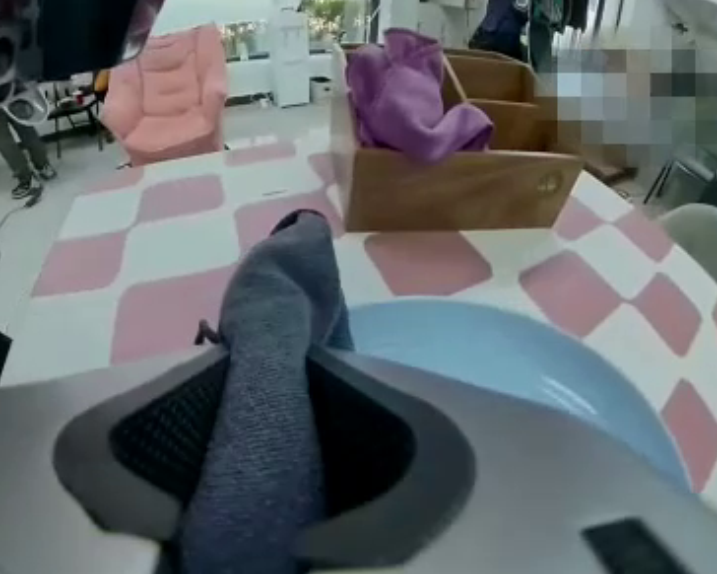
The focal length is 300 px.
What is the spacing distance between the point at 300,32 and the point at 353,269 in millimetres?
2658

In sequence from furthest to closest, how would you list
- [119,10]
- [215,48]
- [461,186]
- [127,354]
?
[215,48] → [461,186] → [127,354] → [119,10]

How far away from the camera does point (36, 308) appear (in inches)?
5.47

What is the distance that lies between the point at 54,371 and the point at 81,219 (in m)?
0.157

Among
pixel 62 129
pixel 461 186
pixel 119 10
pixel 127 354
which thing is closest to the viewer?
pixel 119 10

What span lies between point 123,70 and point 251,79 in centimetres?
154.7

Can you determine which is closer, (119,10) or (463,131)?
(119,10)

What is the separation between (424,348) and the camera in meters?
0.161

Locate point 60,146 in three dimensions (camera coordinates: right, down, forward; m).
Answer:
(-2.480, -1.044, 1.494)

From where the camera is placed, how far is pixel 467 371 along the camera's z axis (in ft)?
0.535

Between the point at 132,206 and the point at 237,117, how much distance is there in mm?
2550

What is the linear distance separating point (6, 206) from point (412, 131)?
263.8cm

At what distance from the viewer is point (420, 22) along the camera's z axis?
6.769 ft

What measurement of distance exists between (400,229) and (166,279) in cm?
18.0

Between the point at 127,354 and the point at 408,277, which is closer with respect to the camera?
the point at 127,354

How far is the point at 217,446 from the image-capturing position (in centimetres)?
8.3

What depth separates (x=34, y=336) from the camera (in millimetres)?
129

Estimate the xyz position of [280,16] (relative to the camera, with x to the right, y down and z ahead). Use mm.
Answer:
(-505, -2133, 1692)

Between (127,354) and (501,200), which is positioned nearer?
(127,354)

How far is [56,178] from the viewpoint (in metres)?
1.367

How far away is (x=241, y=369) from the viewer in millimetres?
94

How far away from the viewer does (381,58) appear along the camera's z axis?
0.160m

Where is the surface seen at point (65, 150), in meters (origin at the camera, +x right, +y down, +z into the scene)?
(-2.509, -1.048, 1.585)
